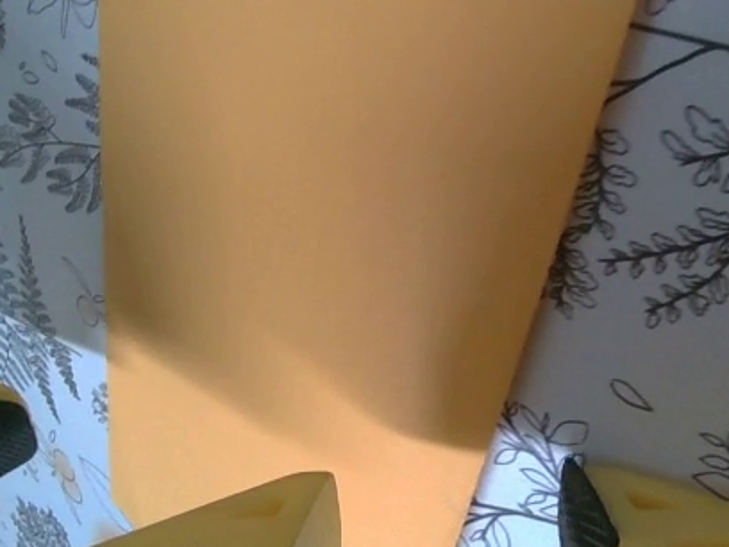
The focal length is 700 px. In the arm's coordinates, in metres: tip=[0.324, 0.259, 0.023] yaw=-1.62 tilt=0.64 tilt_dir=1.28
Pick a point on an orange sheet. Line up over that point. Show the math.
Orange sheet: pixel (367, 4)
Where the gripper would land: (497, 461)
Gap right in the image ≈ -0.019 m
Gap up in the image ≈ 0.064 m
Image right, in the arm's axes = (cos(yaw), sin(yaw)) = (cos(-1.62), sin(-1.62)) = (-0.049, -0.999)
Image up, in the arm's axes = (-sin(yaw), cos(yaw)) = (0.999, -0.049)
Move = gap right × image right + gap up × image up = -0.019 × (-0.049, -0.999) + 0.064 × (0.999, -0.049) = (0.065, 0.016) m
Target = tip + move = (0.324, 0.259) + (0.065, 0.016) = (0.389, 0.275) m
Length of the move = √(0.065² + 0.016²) = 0.067 m
Lined up before moving (within 0.02 m)? 0.067 ≥ 0.02, so no
